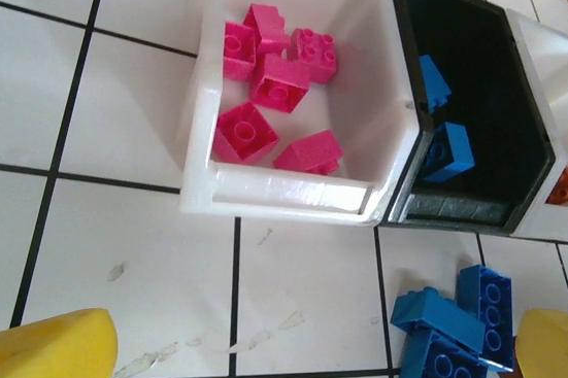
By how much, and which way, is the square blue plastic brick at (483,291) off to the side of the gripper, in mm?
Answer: Right 119 mm
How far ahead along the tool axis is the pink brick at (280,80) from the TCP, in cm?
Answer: 19.0 cm
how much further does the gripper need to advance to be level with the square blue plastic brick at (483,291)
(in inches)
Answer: 5.9 in
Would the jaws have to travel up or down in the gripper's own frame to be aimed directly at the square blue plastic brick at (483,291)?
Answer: Down
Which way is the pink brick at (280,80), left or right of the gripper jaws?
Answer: Left
